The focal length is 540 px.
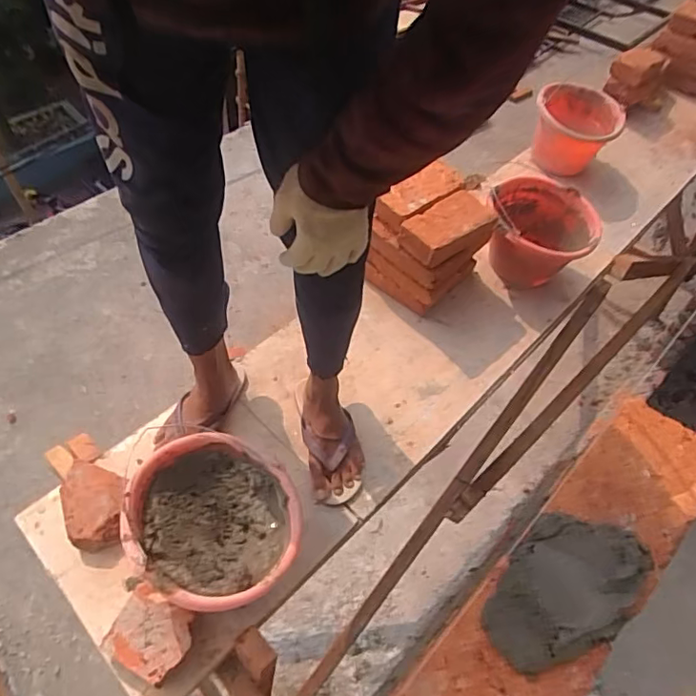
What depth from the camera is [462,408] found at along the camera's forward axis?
3.489 feet

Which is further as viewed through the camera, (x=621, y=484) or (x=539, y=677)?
(x=621, y=484)

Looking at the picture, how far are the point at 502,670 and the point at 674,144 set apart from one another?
69.41 inches

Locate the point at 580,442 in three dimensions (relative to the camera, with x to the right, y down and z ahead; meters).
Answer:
(0.993, 0.406, 2.299)

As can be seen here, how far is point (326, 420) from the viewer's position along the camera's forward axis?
37.48 inches

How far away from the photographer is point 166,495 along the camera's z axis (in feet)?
2.591

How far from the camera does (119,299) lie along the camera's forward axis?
8.957 ft

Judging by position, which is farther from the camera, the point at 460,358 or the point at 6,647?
the point at 6,647

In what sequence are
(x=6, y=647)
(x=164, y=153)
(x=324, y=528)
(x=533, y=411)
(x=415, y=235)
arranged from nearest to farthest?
1. (x=164, y=153)
2. (x=324, y=528)
3. (x=415, y=235)
4. (x=533, y=411)
5. (x=6, y=647)

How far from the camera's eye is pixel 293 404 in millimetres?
1041

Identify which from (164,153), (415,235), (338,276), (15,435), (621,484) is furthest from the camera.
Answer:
(15,435)

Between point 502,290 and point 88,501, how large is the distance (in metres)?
0.948

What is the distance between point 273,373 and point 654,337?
2.219m

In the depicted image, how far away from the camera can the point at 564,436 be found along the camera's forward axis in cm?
239.7

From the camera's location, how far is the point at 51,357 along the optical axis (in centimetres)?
248.6

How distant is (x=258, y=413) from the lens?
1.022 m

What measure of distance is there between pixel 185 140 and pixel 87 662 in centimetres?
189.2

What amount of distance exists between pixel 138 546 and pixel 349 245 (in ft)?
1.529

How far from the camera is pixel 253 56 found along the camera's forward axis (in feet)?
1.855

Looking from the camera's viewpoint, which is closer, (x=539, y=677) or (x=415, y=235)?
(x=539, y=677)

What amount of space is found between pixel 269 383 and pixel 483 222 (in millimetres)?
537

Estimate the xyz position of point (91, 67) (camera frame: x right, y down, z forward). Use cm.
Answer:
(-25.7, -28.0, 53.7)

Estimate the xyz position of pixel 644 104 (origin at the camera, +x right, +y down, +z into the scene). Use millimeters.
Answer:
(947, -777, 1713)
